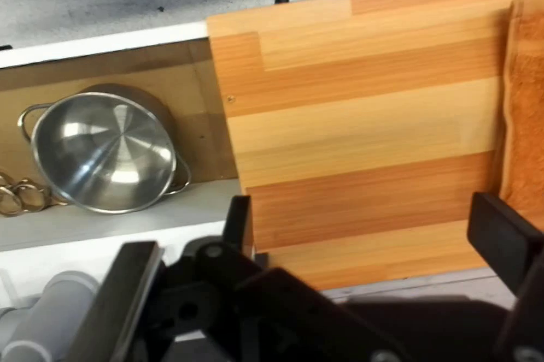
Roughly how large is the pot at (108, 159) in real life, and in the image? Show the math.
Physical span ≈ 12.3 cm
Edges: (40, 173), (173, 128)
Span in the image = √((173 - 40)² + (173 - 128)²) = 140 px
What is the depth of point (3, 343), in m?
0.30
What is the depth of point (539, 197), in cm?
32.4
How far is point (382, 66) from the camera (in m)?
0.30
